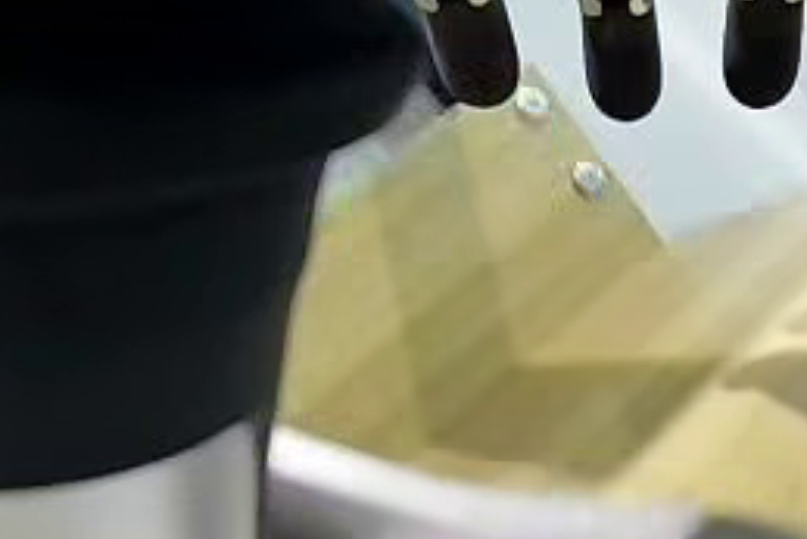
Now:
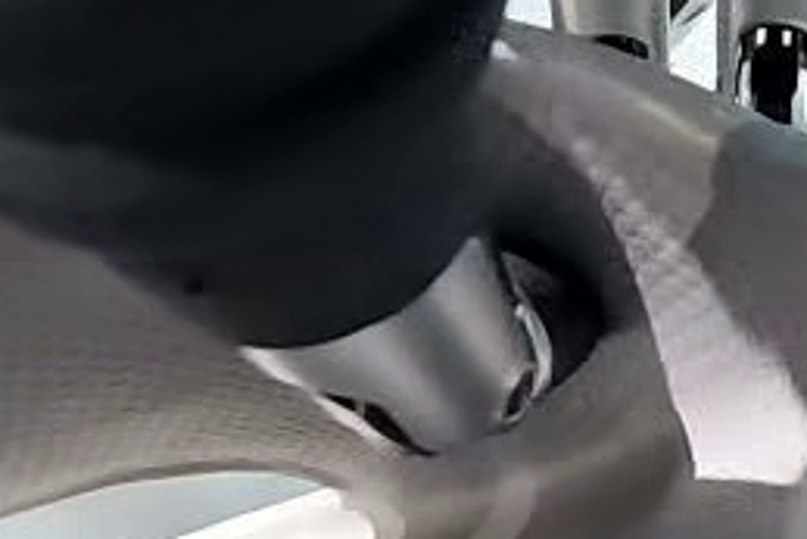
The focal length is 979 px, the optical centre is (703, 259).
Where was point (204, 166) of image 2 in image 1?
on the gripper
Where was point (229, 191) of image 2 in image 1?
on the gripper
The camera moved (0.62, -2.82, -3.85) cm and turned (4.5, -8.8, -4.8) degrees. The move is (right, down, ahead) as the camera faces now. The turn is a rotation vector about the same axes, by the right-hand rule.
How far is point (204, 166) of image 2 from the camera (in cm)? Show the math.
Match in image 1: it moves with the camera, so can't triangulate
Depth ≈ 6.2 cm
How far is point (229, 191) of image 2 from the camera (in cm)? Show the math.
Match in image 1: it moves with the camera, so can't triangulate
Depth ≈ 6.4 cm
